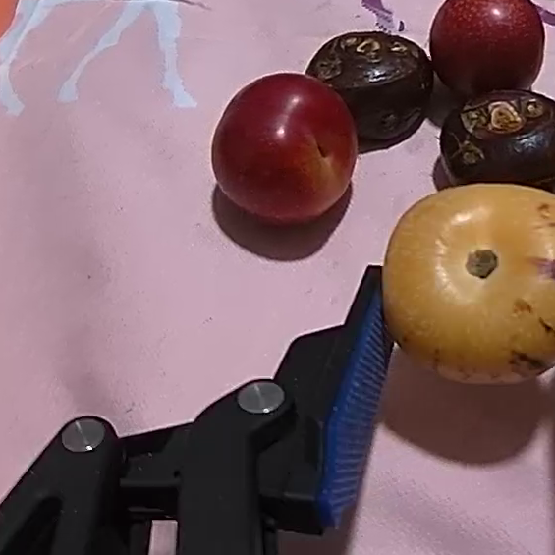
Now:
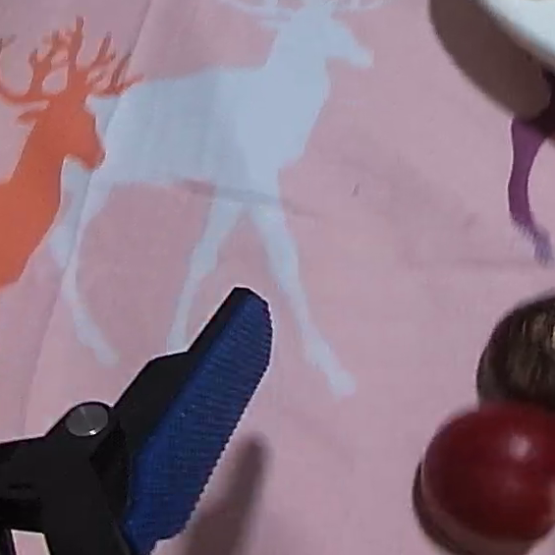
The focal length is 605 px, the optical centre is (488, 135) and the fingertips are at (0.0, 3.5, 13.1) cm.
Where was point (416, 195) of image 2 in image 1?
out of view
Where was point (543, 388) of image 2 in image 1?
[340, 85]
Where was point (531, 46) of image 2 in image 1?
out of view
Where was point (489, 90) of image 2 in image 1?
out of view
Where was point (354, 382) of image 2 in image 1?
[194, 103]
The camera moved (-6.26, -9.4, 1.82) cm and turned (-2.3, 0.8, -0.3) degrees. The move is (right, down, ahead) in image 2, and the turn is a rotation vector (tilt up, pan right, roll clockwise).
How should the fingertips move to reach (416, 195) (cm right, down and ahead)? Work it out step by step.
Same point in image 1: out of view, so can't triangulate
Depth ≈ 22.2 cm
Right of the camera = (x - centre x) * depth / focal length = (416 - 488) * 22.2 / 605 = -2.6 cm
Down from the camera = (y - centre y) * depth / focal length = (195 - 135) * 22.2 / 605 = 2.2 cm
Offset = (right, down, depth) - fingertips = (-2.6, 2.2, 22.2) - (0.0, 3.5, 13.1) = (-2.6, -1.3, 9.1) cm
If I closed now, would that point be between the fingertips? no
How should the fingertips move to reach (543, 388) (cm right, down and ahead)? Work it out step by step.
Same point in image 1: (340, 85)
Lens distortion: noticeable, but triangulation still works here
With the camera's turn undone = (340, 85) rotated by (2.3, -0.8, 0.3) degrees = (331, 59)
Disparity in y = 59 - 388 = -329 px
Pixels from centre = 59 - 135 = -76 px
Depth = (focal length * move down - pixels from centre * move ahead) / disparity = (605 * (-9.4) - (-76) * 1.82) / (-329) = (-5687 - (-138.32)) / (-329) = -5548.68 / (-329) = 16.9 cm
Right of the camera ≈ 1.7 cm
Down from the camera ≈ 7.6 cm
Offset = (right, down, depth) - fingertips = (1.7, 7.6, 16.9) - (0.0, 3.5, 13.1) = (1.7, 4.1, 3.8) cm
If I closed now, would that point be between the fingertips? no
